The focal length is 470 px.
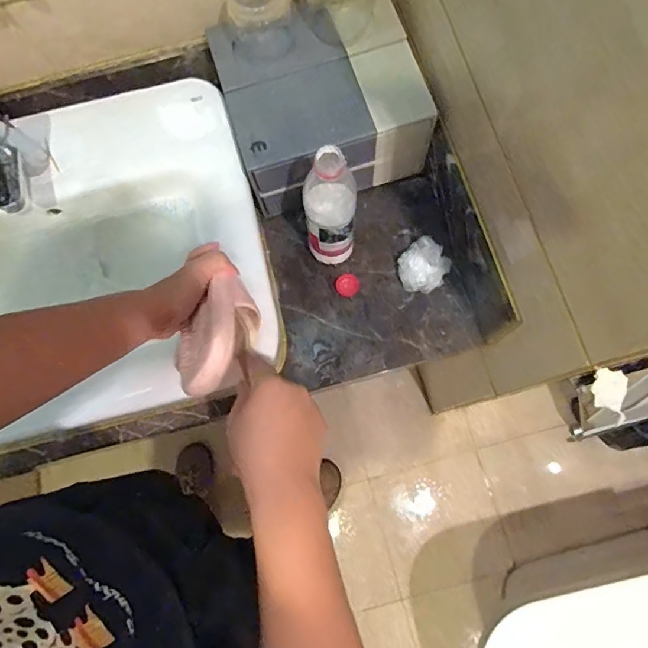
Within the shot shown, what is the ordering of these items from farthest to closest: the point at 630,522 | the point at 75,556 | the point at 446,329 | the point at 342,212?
the point at 630,522 → the point at 446,329 → the point at 342,212 → the point at 75,556

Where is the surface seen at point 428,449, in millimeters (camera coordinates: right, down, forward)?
(279, 336, 1267)

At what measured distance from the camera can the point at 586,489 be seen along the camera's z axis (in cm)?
122.8

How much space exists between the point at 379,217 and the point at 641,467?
39.75 inches

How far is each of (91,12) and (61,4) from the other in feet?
0.114

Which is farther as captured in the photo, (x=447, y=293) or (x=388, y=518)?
(x=388, y=518)

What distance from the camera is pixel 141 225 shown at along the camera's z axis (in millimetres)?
683

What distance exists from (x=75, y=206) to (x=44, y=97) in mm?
170

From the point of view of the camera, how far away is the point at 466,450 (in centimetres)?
127.3

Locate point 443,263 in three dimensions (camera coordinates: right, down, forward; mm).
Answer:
(166, -84, 660)

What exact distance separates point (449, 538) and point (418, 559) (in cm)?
9.5

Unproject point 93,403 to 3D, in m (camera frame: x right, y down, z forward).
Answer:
(-0.275, 0.095, 0.566)

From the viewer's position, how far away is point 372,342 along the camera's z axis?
655mm

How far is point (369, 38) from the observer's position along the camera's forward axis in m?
0.623

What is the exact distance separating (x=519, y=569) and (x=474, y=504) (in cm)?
17.5

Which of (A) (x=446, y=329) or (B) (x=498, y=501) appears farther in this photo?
(B) (x=498, y=501)

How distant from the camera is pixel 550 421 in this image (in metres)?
1.267

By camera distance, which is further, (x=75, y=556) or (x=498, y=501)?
(x=498, y=501)

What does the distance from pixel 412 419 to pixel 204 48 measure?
0.986m

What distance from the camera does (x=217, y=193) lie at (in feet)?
2.095

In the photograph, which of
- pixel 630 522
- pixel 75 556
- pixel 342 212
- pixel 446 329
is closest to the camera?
pixel 75 556

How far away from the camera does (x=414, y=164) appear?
2.229 feet

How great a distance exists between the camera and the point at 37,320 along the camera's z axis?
39.0 centimetres
